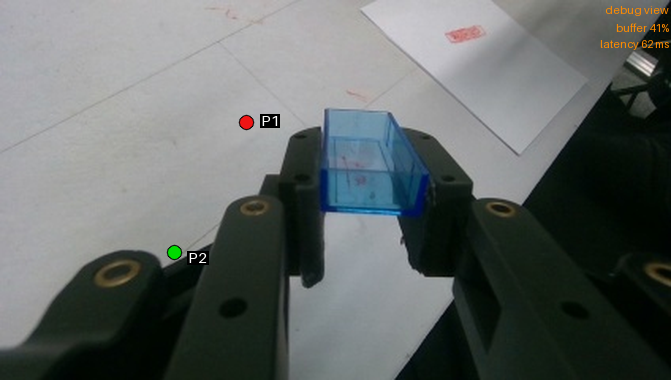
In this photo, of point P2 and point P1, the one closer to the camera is point P2.
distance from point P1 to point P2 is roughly 8 cm
